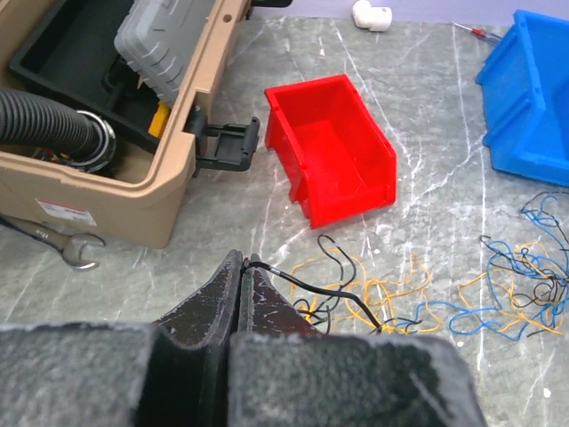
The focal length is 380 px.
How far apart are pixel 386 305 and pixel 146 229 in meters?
0.291

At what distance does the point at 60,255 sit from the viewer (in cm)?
42.3

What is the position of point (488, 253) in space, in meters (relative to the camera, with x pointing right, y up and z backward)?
(0.270, -0.054, -0.524)

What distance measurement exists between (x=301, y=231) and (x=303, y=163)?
9.3cm

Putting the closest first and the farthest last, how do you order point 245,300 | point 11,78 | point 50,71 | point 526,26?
point 245,300, point 11,78, point 50,71, point 526,26

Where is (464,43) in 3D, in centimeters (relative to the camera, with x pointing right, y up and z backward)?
(33.0, 31.3, -72.3)

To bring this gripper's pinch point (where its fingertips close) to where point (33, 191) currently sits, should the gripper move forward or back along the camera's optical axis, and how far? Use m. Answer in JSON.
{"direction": "forward", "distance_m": 0.183}

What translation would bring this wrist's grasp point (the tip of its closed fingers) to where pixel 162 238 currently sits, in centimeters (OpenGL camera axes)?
(-12.2, -1.0, -27.2)

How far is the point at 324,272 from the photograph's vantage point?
472 millimetres

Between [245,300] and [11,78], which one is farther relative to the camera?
[11,78]

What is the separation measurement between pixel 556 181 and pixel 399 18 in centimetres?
39.2

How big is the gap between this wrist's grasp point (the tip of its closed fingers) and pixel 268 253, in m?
0.323

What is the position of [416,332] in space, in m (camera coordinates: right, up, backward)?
(0.154, -0.139, -0.456)

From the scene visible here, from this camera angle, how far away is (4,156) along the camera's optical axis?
288mm

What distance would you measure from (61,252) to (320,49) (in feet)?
1.659

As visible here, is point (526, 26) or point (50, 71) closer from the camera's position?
point (50, 71)

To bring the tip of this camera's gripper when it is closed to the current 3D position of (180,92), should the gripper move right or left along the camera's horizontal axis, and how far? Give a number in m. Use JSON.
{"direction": "left", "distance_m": 0.079}

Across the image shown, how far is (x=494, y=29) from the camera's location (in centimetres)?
76.0

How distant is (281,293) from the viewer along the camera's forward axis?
452 millimetres

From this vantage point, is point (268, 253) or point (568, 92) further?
point (568, 92)

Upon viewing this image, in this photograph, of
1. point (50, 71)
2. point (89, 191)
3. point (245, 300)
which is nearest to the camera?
point (245, 300)

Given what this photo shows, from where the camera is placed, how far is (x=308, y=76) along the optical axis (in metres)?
0.620

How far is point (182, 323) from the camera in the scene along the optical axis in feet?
0.259

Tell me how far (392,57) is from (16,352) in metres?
0.731

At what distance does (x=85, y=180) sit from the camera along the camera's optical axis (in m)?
0.286

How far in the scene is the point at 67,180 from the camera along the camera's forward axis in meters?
0.286

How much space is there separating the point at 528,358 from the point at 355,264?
22.9 cm
